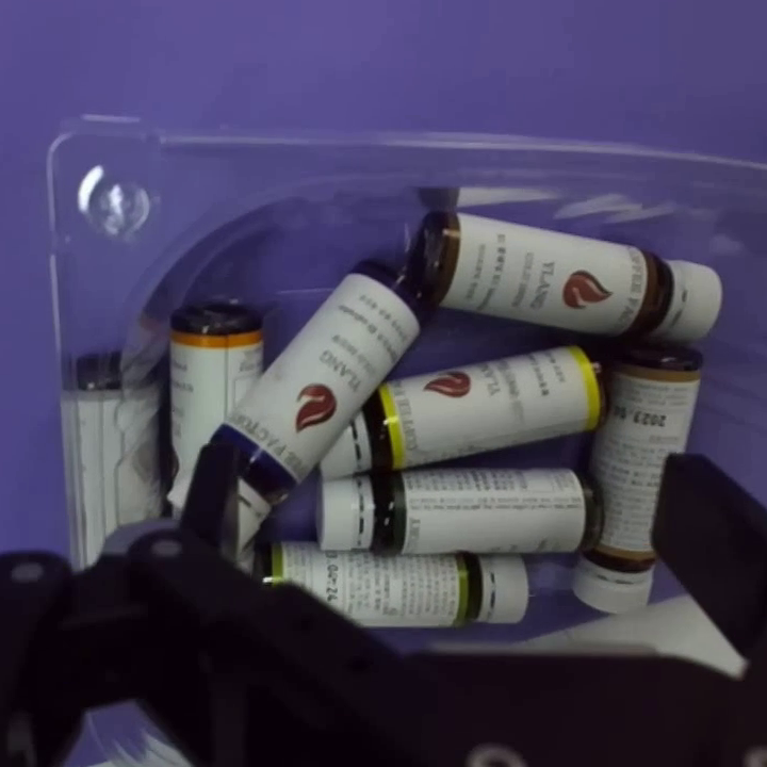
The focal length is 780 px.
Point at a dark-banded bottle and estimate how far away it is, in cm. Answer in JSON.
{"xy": [488, 513], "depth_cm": 21.1}
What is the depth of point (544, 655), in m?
0.10
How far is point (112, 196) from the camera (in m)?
0.20
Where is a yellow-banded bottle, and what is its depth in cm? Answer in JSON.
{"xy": [488, 406], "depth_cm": 20.1}
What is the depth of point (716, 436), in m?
0.22
